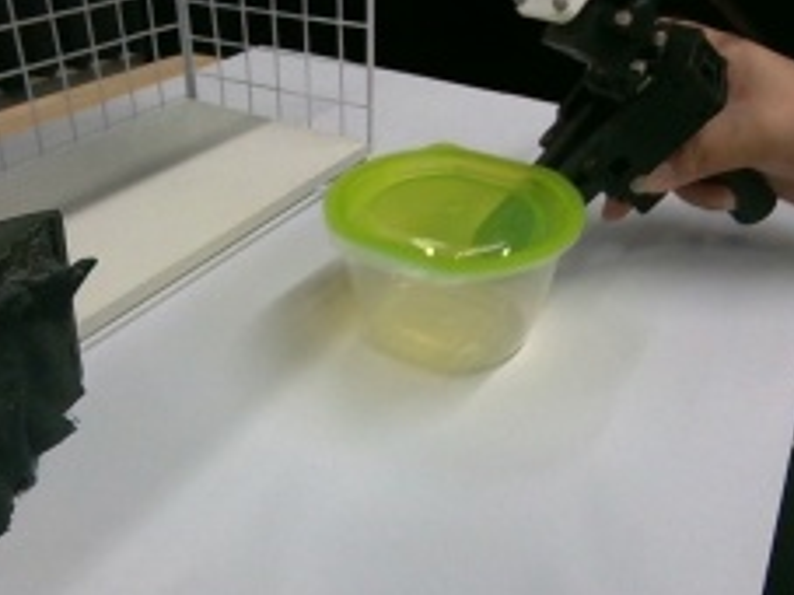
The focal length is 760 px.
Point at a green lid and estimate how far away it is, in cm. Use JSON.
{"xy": [452, 208], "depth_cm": 34.3}
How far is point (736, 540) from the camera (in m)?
0.24
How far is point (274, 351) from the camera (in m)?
0.32
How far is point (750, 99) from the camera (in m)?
0.33
